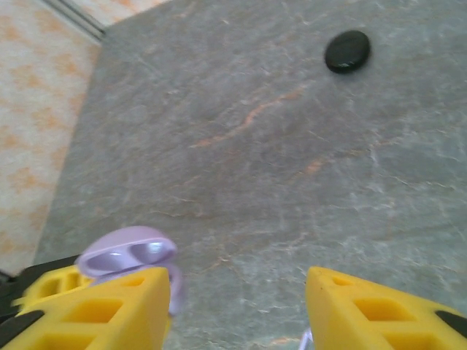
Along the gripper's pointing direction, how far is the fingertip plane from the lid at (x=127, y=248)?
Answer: Approx. 0.040 metres.
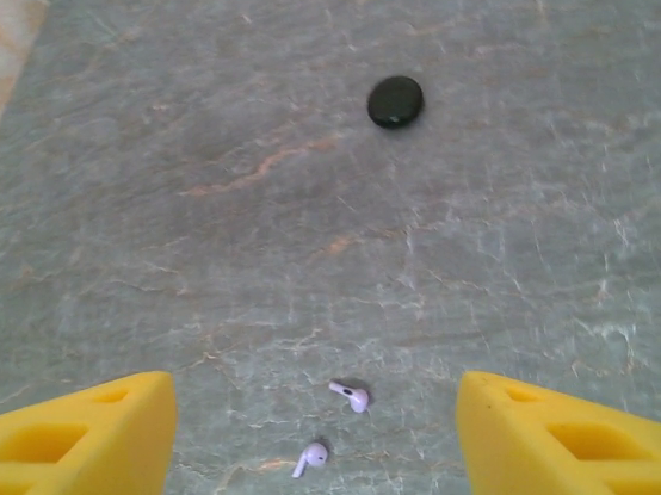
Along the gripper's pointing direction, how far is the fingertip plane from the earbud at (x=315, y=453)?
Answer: Approx. 0.164 metres.
